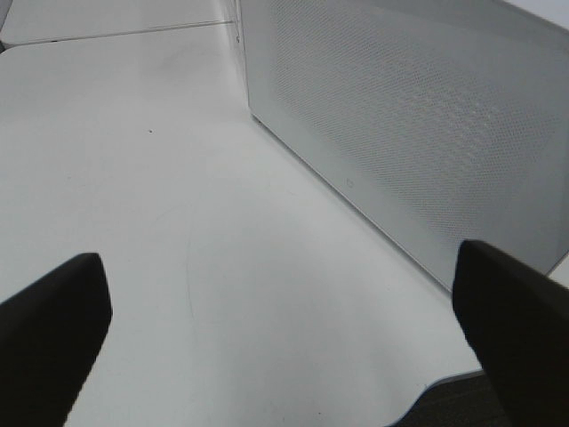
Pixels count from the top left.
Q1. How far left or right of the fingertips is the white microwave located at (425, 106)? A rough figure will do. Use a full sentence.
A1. Laterally, the white microwave lies away from the gripper tips by 10 cm right.

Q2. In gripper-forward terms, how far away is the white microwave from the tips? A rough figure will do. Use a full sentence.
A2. Looking down the gripper's axis, the fingertips are behind the white microwave by 20 cm.

